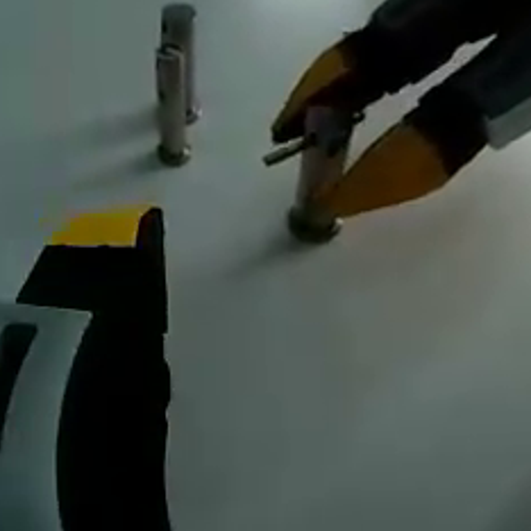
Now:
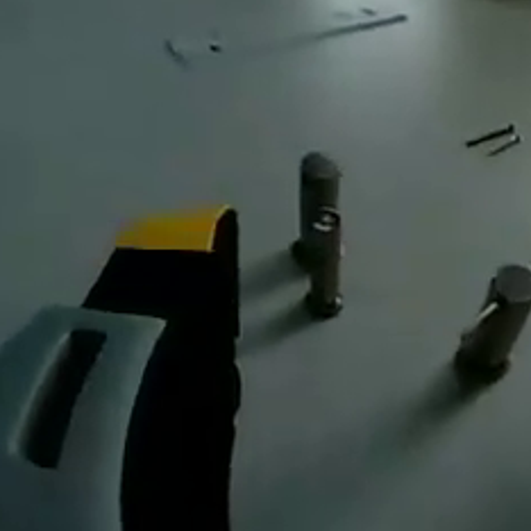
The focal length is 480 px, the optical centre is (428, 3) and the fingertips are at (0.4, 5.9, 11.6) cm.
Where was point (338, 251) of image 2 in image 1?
[185, 99]
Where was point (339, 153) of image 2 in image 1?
[220, 33]
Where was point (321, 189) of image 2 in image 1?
[174, 31]
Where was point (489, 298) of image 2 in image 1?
[302, 140]
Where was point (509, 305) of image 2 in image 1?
[319, 142]
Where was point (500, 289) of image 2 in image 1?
[310, 127]
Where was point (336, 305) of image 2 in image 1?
[184, 155]
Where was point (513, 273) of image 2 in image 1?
[330, 113]
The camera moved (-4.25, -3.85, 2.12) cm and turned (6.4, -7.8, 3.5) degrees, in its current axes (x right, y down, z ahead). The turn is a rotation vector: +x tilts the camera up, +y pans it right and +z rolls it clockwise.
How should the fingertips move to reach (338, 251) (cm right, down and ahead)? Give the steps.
Same point in image 1: (185, 99)
Lens distortion: too large to triangulate
Depth ≈ 18.4 cm
Right of the camera ≈ -3.9 cm
Down from the camera ≈ 10.7 cm
Offset = (right, down, depth) − fingertips = (-3.9, 10.7, 18.4) − (0.4, 5.9, 11.6) = (-4.3, 4.8, 6.8) cm
Between the fingers? no
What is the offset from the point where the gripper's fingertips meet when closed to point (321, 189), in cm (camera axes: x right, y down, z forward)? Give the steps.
Same point in image 1: (174, 31)
Lens distortion: too large to triangulate
Depth ≈ 20.6 cm
Right of the camera ≈ -5.0 cm
Down from the camera ≈ 8.6 cm
Offset = (right, down, depth) − fingertips = (-5.0, 8.6, 20.6) − (0.4, 5.9, 11.6) = (-5.4, 2.7, 9.0) cm
Between the fingers? no
